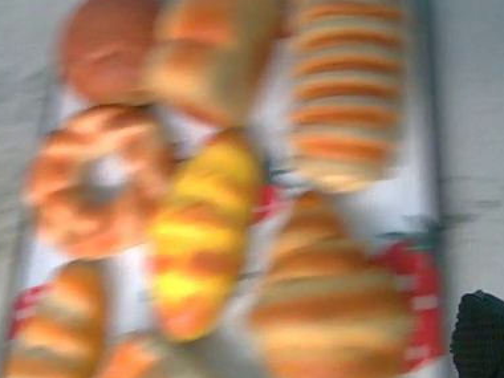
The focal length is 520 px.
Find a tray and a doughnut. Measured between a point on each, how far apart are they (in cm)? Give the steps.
Tray: pixel (399, 207), depth ≈ 29.0 cm
Doughnut: pixel (90, 227), depth ≈ 33.3 cm
Offset in the image plane ≈ 18.2 cm
Depth offset = 33.3 − 29.0 = 4.3 cm
Distance = √(offset in the image plane² + depth offset²) = √(18.2² + 4.3²) = 18.7 cm
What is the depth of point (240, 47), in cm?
30.4
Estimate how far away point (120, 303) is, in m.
0.335
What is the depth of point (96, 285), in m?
0.327
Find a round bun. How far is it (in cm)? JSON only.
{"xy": [108, 35], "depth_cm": 35.4}
